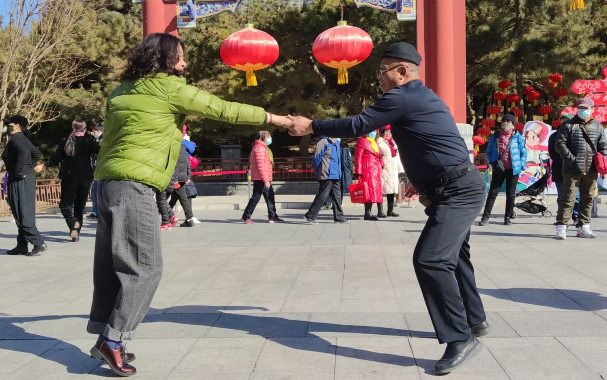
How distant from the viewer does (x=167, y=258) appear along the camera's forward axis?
23.9 ft

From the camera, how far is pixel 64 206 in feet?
28.7

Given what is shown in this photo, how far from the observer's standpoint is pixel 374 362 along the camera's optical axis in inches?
135

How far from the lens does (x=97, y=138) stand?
9555mm

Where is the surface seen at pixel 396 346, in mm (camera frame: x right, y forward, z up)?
(560, 3701, -946)

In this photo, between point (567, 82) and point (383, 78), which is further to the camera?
point (567, 82)

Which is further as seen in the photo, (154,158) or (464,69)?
(464,69)

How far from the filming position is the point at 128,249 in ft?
11.0

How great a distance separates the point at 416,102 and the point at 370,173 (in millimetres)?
7358

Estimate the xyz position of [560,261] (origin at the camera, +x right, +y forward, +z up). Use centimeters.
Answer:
(270, 643, -75)

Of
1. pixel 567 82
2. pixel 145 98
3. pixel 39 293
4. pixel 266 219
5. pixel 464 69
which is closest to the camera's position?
pixel 145 98

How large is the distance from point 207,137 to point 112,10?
7.01 metres

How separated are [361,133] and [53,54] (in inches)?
746

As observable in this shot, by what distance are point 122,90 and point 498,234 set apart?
660 centimetres

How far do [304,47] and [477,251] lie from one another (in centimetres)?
1457

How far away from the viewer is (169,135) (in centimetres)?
347

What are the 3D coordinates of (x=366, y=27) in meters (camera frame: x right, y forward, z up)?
(1.97, 19.22, 5.09)

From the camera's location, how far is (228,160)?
2098 centimetres

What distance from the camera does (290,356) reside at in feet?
11.7

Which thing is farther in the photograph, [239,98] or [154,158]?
[239,98]

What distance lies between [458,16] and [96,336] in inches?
491

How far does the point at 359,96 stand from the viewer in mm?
22250

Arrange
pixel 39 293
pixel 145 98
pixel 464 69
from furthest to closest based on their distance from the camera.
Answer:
pixel 464 69
pixel 39 293
pixel 145 98
